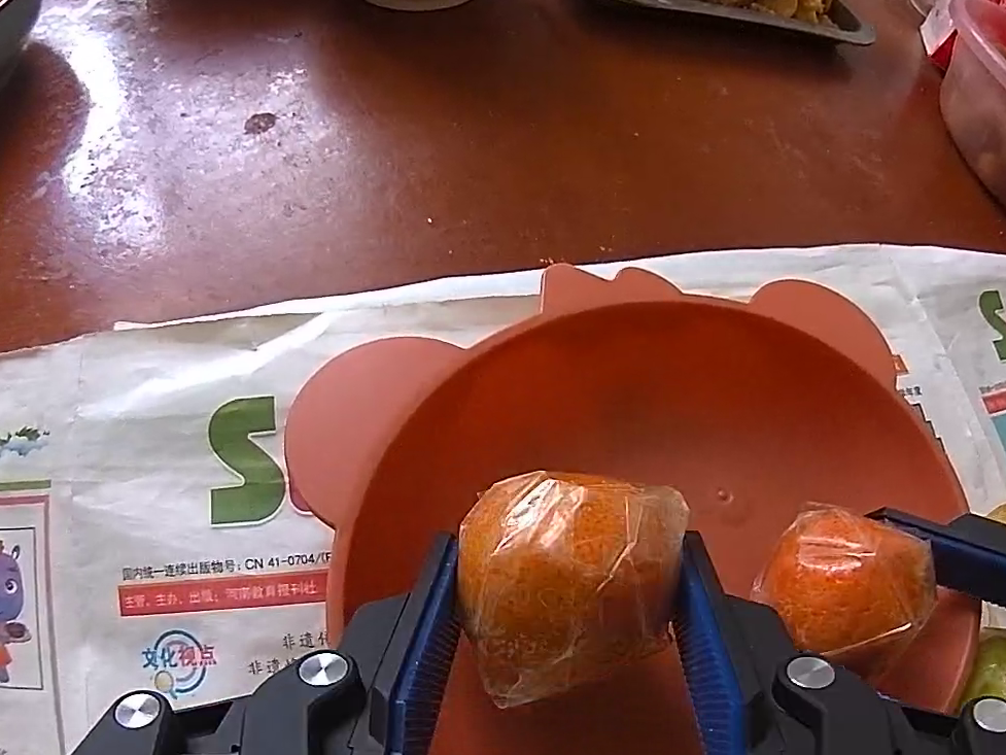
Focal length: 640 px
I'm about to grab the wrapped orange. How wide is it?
36mm.
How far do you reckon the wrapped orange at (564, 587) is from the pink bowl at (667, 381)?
81mm.
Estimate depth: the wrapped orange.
94mm.
